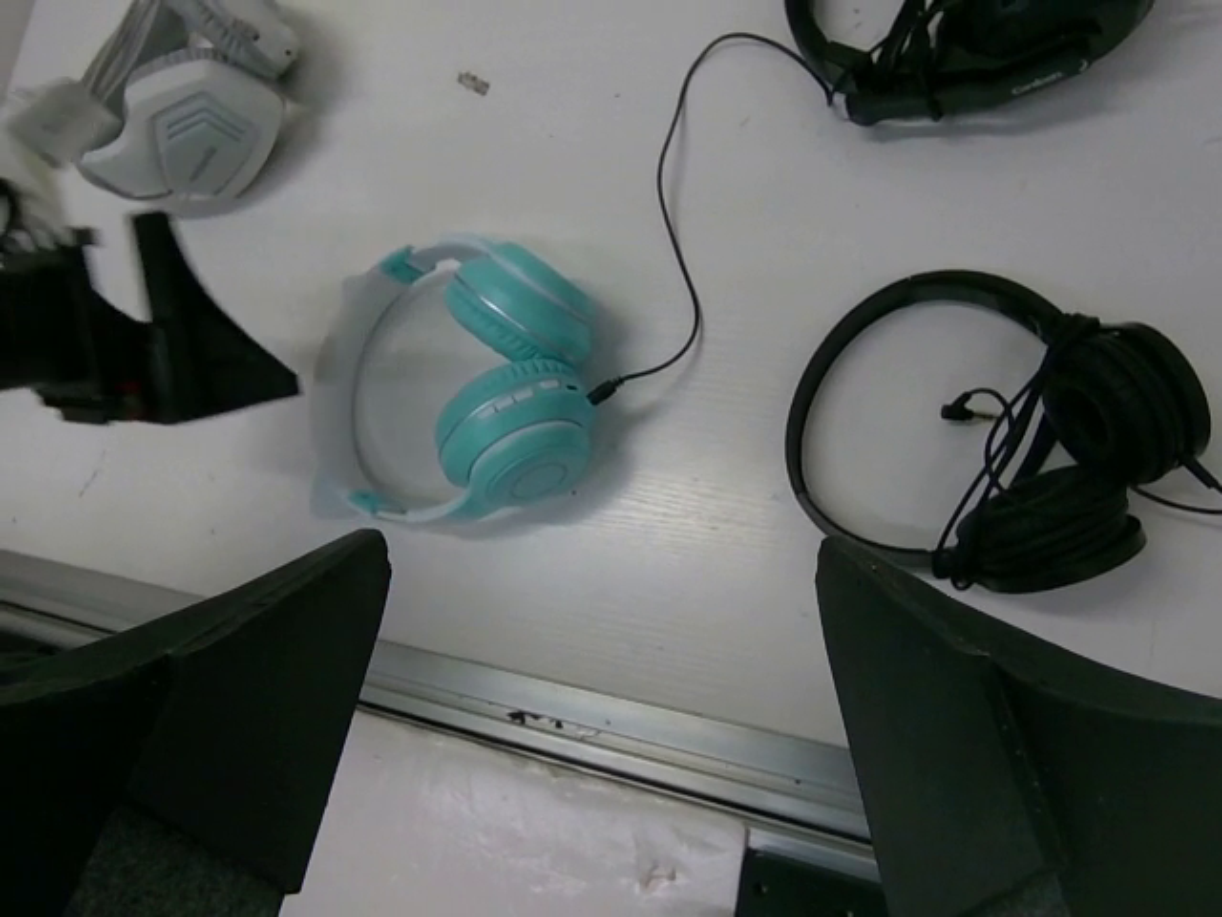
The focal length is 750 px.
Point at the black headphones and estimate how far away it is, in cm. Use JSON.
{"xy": [1117, 390], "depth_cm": 29.6}
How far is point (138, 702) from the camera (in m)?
0.075
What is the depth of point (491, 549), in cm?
44.9
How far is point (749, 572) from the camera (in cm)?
39.5
